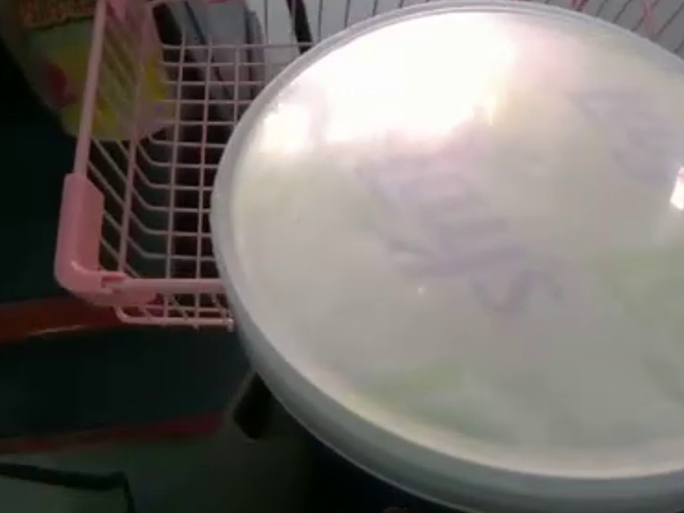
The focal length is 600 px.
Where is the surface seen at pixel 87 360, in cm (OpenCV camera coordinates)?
(-39.8, 16.6, 100.1)

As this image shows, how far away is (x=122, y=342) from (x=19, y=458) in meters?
0.274

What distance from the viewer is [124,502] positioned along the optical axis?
1.018m

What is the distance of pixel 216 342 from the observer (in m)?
0.989

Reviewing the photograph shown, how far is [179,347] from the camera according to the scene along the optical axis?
992 mm

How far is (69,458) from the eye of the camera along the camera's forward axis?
1046mm

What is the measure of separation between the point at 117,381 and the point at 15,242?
0.404 meters

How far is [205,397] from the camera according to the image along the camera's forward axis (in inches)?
37.89

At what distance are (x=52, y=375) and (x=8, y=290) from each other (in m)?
0.426

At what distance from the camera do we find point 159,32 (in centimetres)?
58.6

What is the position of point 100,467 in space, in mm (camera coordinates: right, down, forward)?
(-396, 351, 1039)

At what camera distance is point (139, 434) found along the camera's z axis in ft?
3.238

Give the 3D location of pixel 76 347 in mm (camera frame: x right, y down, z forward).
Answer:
(-416, 146, 1006)

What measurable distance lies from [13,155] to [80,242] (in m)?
0.366

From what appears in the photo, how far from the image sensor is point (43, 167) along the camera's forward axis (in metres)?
0.670

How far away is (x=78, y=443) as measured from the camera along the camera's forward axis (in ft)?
3.267
